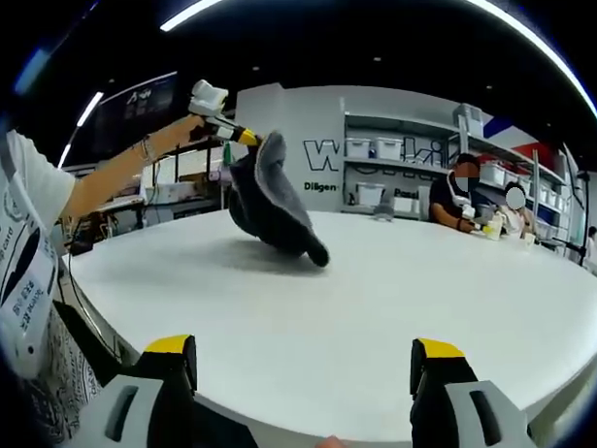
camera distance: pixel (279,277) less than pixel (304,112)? Yep.
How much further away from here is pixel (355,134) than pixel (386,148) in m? 0.50 m.
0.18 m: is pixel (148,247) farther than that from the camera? Yep.
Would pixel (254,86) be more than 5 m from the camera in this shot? Nope.
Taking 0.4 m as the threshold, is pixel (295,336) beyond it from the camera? Nope.
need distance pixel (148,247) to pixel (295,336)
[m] 0.49 m.
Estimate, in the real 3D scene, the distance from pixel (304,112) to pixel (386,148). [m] 1.39 m.
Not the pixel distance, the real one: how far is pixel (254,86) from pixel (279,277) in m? 3.46 m.
